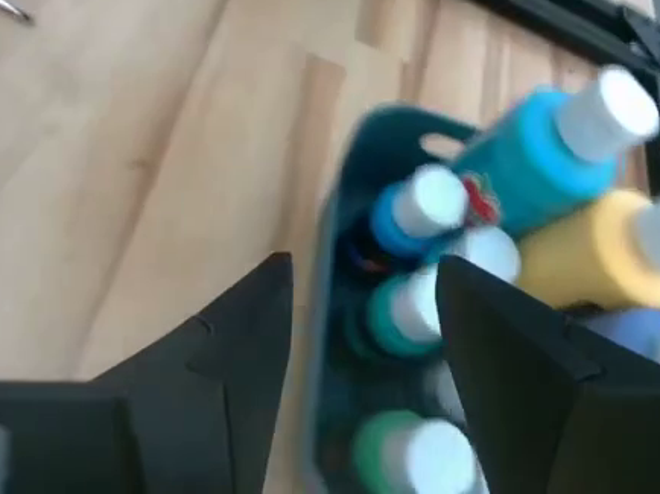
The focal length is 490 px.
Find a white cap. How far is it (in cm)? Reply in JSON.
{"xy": [609, 119], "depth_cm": 17.1}
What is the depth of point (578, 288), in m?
0.194
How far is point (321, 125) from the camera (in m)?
0.327
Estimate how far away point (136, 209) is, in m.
0.263
